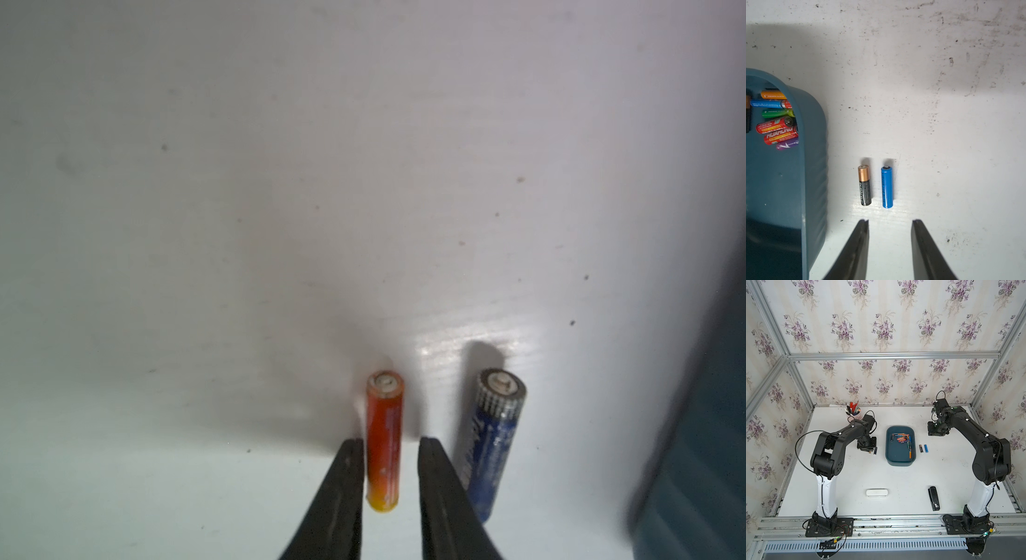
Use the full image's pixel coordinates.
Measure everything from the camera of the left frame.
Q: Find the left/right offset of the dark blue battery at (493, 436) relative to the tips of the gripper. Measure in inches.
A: 1.1 to the right
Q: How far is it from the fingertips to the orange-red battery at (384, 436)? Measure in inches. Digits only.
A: 0.5
